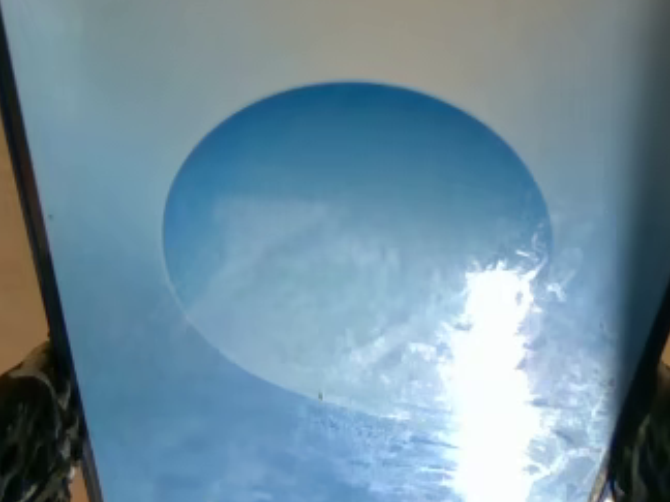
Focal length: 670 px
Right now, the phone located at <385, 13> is 5.8 centimeters from the gripper tips.
